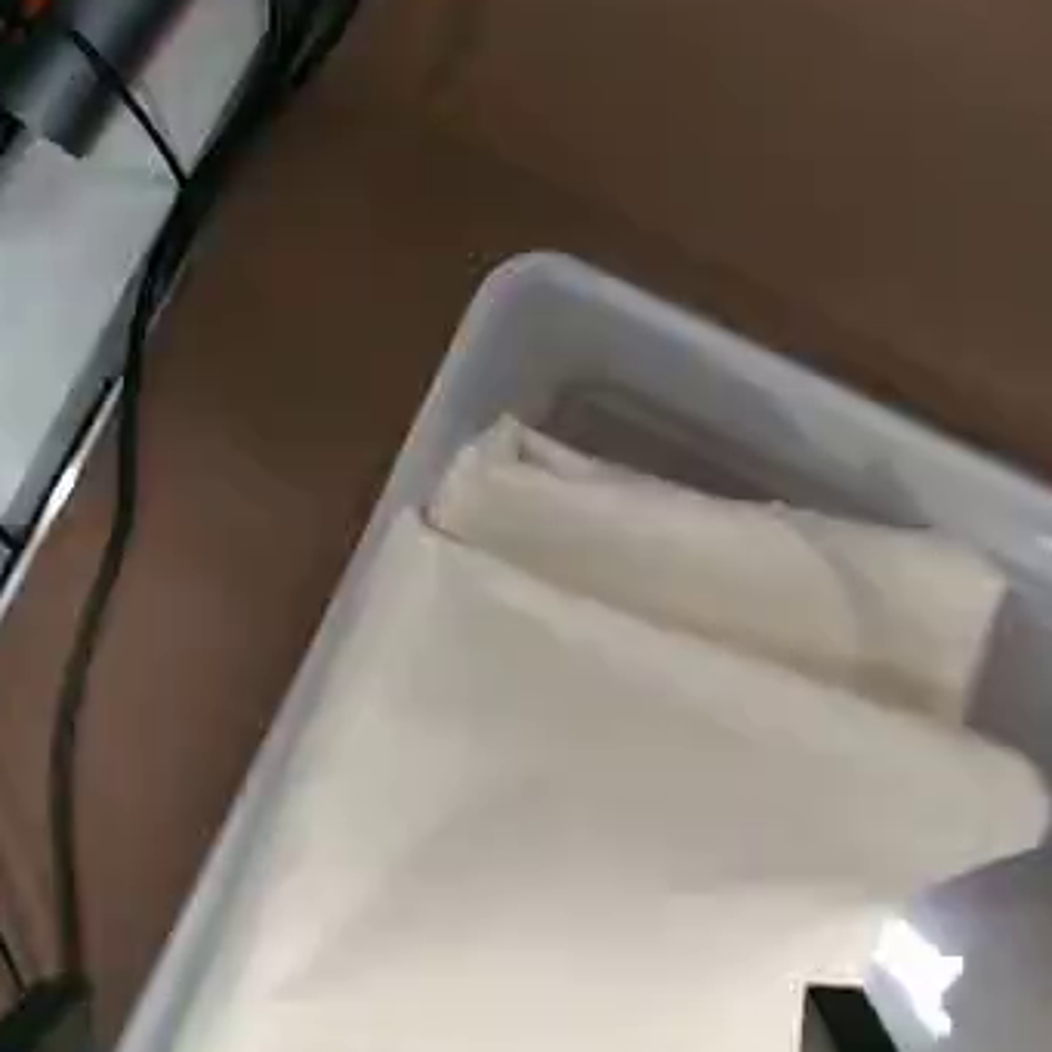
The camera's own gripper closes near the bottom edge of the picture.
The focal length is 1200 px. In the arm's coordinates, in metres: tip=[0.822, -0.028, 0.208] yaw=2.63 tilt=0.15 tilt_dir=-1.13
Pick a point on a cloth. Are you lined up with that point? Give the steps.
Cloth: at (630, 766)
Spot straight below the gripper: (561, 817)
Offset right in the image ≈ 0.015 m
Offset up in the image ≈ 0.012 m
Image right, in the arm's axes = (cos(yaw), sin(yaw)) = (cos(2.63), sin(2.63)) = (-0.872, 0.490)
Image up, in the arm's axes = (-sin(yaw), cos(yaw)) = (-0.490, -0.872)
Move = offset right * image right + offset up * image up = 0.015 * (-0.872, 0.490) + 0.012 * (-0.490, -0.872) = (-0.019, -0.003) m
Target = tip + move = (0.822, -0.028) + (-0.019, -0.003) = (0.803, -0.031) m
Length of the move = sqrt((-0.019)^2 + (-0.003)^2) = 0.019 m
Lined up (within 0.02 m)? 0.019 < 0.02, so yes
